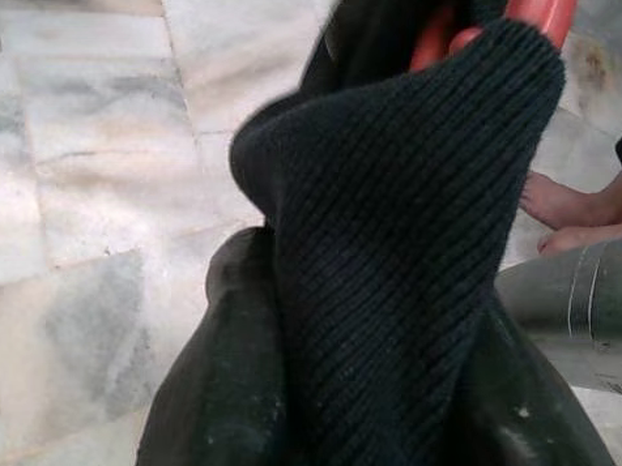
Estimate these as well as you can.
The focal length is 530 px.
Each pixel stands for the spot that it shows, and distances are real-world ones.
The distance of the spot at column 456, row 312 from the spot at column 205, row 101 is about 994 millimeters.
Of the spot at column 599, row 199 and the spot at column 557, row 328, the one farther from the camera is the spot at column 599, row 199.
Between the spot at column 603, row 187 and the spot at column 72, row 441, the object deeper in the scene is the spot at column 603, row 187.
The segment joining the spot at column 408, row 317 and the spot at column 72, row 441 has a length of 781 millimeters.
